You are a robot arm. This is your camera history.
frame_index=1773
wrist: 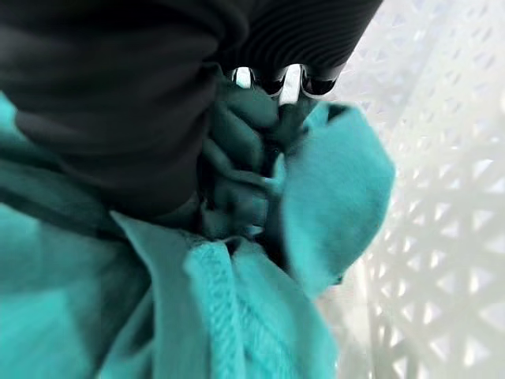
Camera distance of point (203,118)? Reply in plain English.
Point (203,118) sits 2.8 inches from the camera.
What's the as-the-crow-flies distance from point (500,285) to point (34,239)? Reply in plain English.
Straight-line distance, point (500,285) to point (34,239): 6.4 inches.
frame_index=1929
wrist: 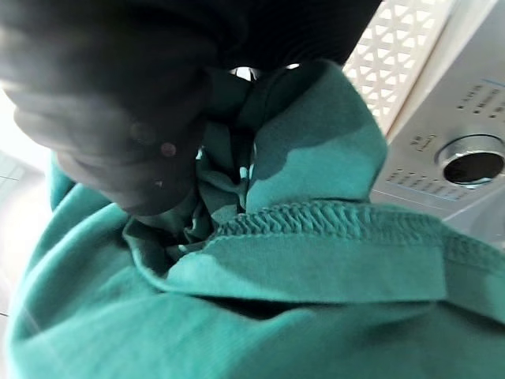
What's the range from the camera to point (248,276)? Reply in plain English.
Judging by eye, point (248,276) is 2.5 inches from the camera.
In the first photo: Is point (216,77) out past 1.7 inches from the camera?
Yep
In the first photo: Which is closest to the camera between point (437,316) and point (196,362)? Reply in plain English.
Comparing point (437,316) and point (196,362), the smaller distance from the camera belongs to point (196,362).
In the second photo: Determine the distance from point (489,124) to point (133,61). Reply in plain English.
The Euclidean distance from point (489,124) to point (133,61) measures 10.4 inches.
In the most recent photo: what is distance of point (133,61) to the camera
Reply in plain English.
Point (133,61) is at a depth of 1.9 inches.
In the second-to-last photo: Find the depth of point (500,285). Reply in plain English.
Judging by eye, point (500,285) is 3.8 inches from the camera.
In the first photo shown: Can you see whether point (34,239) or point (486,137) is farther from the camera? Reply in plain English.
Of point (34,239) and point (486,137), the more distant from the viewpoint is point (486,137).
